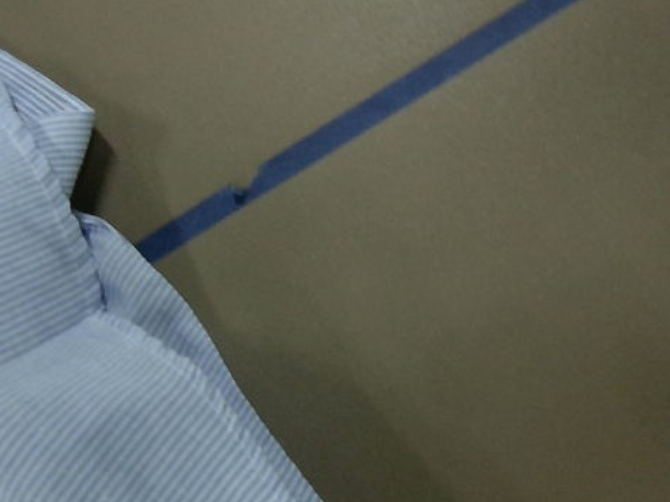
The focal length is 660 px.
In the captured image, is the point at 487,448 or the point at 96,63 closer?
the point at 487,448

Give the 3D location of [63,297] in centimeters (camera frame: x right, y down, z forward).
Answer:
(-8.5, 1.5, 20.8)

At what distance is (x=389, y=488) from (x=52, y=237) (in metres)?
0.131

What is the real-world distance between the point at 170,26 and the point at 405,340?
14.3 cm

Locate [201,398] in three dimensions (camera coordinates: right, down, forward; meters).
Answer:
(-0.037, 0.041, 0.185)

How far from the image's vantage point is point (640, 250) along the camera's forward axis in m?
0.193

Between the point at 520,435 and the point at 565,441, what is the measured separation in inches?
0.49

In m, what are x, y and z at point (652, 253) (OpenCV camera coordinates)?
(0.091, 0.001, 0.192)

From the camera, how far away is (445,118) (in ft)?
0.701

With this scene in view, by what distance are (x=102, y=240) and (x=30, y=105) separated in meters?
0.063

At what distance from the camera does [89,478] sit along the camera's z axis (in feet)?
0.574

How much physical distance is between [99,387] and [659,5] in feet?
0.663

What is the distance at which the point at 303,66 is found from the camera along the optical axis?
0.229m

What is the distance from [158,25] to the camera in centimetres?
24.5

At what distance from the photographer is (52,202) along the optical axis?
21.5 cm

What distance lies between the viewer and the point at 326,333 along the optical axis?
0.683 ft

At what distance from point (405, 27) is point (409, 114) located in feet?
0.100

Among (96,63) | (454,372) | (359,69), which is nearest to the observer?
(454,372)

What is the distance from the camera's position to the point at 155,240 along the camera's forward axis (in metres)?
0.228

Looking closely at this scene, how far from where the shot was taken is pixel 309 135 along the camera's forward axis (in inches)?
8.77

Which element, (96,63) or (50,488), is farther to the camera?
(96,63)

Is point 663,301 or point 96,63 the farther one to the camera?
point 96,63

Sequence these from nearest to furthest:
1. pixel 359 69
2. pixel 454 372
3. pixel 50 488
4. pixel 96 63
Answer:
1. pixel 50 488
2. pixel 454 372
3. pixel 359 69
4. pixel 96 63
